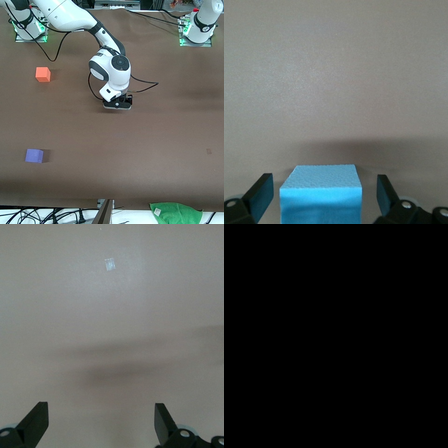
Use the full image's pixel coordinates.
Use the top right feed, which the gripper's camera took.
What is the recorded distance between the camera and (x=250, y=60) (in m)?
0.186

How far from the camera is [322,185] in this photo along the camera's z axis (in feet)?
0.408

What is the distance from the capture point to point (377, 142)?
18.5 centimetres

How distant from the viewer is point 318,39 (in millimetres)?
187

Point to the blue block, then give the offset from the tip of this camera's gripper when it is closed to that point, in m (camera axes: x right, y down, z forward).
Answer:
(320,195), offset (-0.002, -0.004, -0.044)

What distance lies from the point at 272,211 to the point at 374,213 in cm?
10.4

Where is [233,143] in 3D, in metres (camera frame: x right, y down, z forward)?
(-0.105, 0.032, 0.185)

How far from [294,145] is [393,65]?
0.132 meters

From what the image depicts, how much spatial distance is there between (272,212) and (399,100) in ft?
0.570

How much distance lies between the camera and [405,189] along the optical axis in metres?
0.184

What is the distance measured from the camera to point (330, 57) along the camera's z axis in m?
0.187

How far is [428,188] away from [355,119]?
105 millimetres

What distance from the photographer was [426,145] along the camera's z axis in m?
0.185

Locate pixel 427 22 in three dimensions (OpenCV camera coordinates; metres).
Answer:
(0.096, -0.095, 0.188)

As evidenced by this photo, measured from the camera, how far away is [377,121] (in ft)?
0.608
